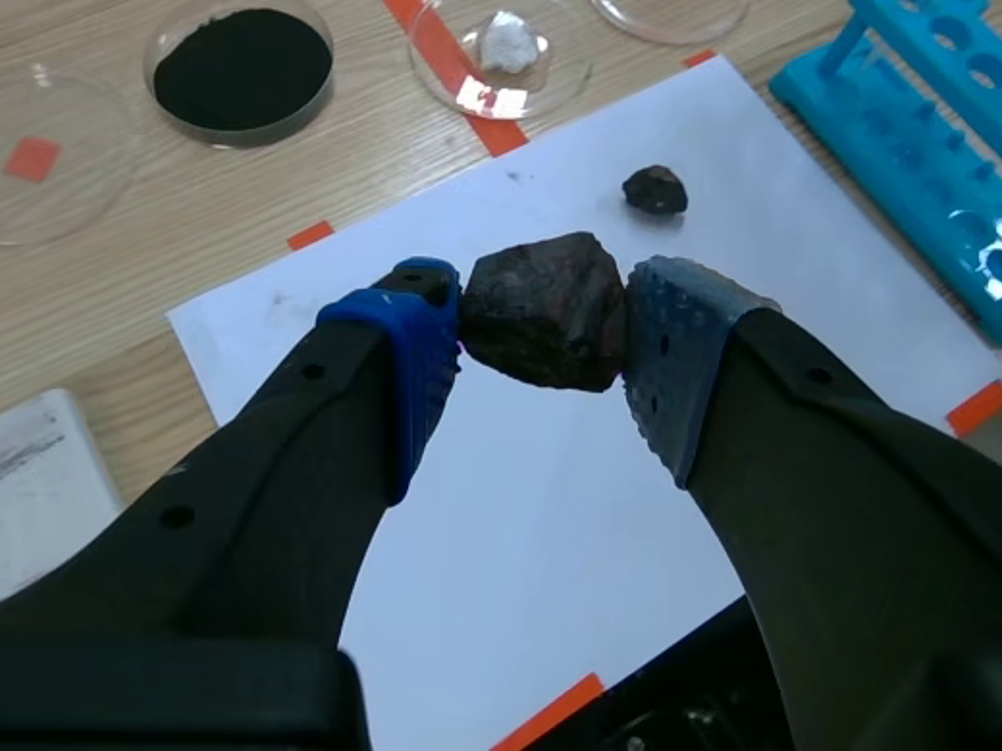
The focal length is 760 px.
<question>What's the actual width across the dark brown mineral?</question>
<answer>roughly 3.1 cm</answer>
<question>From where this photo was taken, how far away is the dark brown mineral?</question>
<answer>roughly 13.3 cm</answer>
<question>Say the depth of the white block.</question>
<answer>roughly 26.4 cm</answer>
